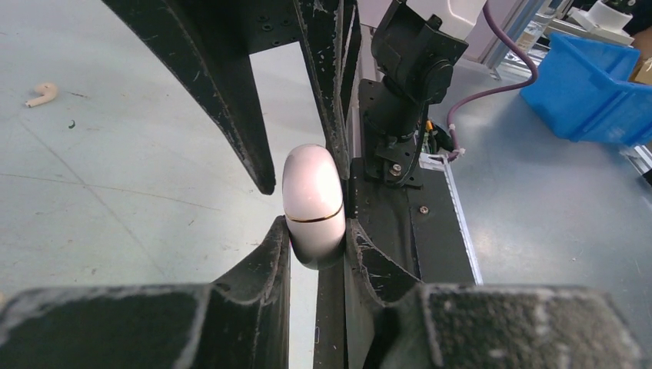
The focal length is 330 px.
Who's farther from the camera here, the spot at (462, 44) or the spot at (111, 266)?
The spot at (462, 44)

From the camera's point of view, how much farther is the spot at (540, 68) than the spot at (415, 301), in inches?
20.8 inches

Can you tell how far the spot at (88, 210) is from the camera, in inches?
10.4 inches

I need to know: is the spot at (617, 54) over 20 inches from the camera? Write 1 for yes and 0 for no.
1

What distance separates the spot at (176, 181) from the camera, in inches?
12.0 inches

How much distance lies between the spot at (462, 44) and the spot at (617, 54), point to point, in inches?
19.8 inches

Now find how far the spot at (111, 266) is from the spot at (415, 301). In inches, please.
10.6 inches

